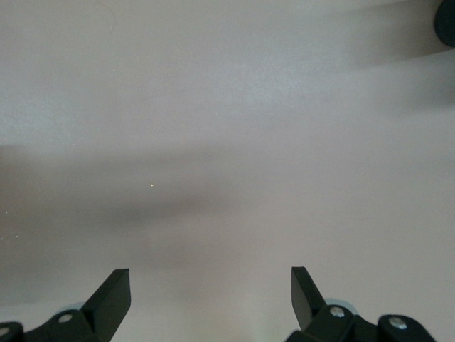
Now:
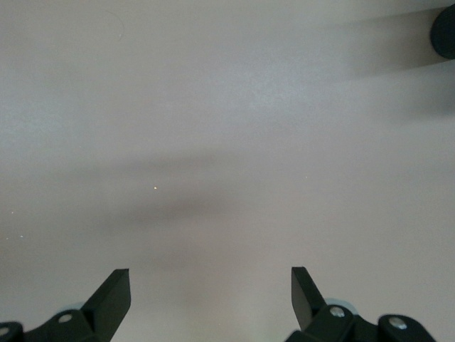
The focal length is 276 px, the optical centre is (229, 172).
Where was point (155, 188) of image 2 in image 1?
[151, 185]
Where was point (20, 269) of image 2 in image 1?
[16, 270]
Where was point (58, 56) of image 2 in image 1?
[48, 50]
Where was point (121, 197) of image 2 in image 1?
[117, 195]
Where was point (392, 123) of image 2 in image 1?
[394, 115]
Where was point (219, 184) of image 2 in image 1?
[217, 181]
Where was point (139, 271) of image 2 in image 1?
[139, 270]
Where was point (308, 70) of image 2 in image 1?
[307, 62]
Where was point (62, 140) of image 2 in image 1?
[55, 138]
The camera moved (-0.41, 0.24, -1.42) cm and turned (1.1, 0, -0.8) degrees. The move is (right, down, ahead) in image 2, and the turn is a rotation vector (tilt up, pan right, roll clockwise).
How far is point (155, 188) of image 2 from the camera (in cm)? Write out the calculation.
Match in image 1: (151, 185)
Lens distortion: small
Without the rotation = (151, 185) rotated by (-1.1, 0, 0.8) degrees = (151, 189)
Parallax in x = 151 − 155 = -4 px, too small to triangulate
Depth ≈ 57.4 cm
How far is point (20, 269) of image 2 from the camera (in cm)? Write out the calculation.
Match in image 1: (16, 270)
Lens distortion: small
Without the rotation = (16, 270) rotated by (-1.1, 0, 0.8) degrees = (13, 273)
Parallax in x = 13 − 20 = -7 px, too small to triangulate
Depth ≈ 61.0 cm
